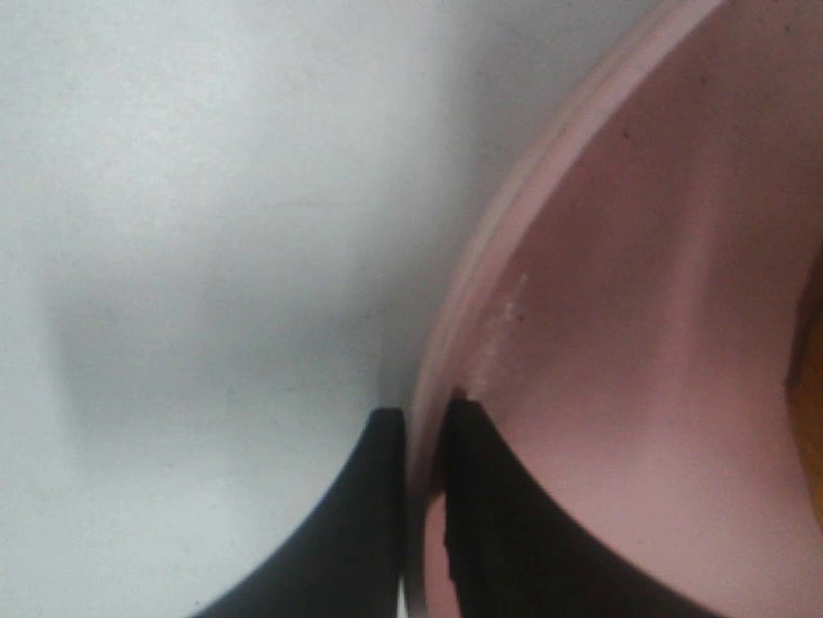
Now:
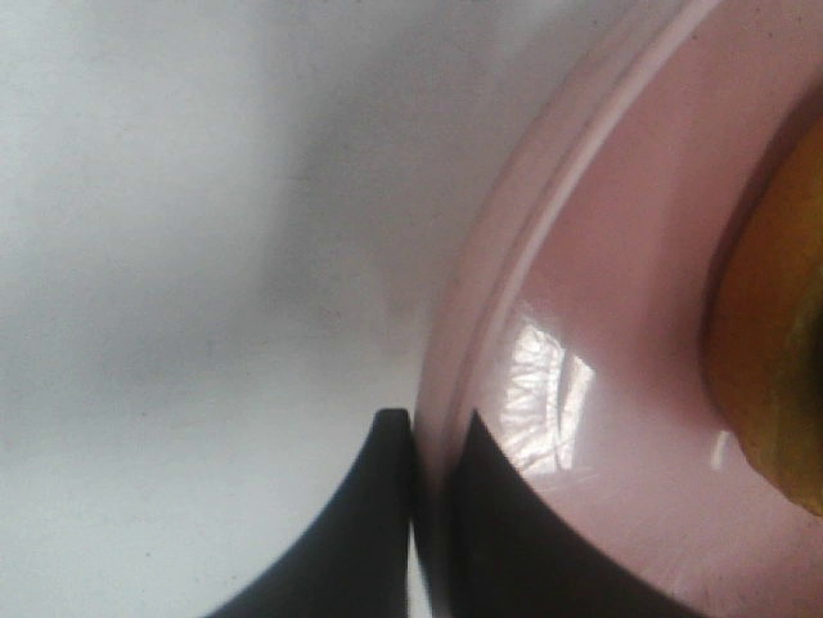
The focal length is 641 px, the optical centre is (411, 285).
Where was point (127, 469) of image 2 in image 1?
[151, 540]
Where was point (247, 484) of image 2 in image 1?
hidden
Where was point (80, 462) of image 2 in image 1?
[101, 533]
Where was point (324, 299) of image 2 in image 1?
[345, 357]
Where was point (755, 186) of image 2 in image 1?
out of view
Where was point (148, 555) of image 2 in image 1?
out of view
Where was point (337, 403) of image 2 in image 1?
hidden
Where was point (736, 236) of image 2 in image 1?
out of view
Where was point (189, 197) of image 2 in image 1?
[165, 255]
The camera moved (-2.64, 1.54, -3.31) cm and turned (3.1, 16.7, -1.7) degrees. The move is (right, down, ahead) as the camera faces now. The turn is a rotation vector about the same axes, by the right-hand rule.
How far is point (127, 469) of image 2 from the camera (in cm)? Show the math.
Match in image 1: (151, 540)
Lens distortion: small
With the camera's turn undone = (151, 540) rotated by (-3.1, -16.7, 1.7) degrees = (-126, 623)
Parallax in x = -126 - 127 = -253 px
Pixels from centre = -126 - 411 = -537 px
Depth = (focal length × move right - pixels from centre × move ahead) / parallax = (641 × (-2.64) - (-537) × (-3.31)) / (-253) = (-1692.24 - 1777.47) / (-253) = -3469.71 / (-253) = 13.7 cm
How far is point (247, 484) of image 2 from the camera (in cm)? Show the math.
Match in image 1: hidden, so can't triangulate
Estimated depth ≈ 15.0 cm
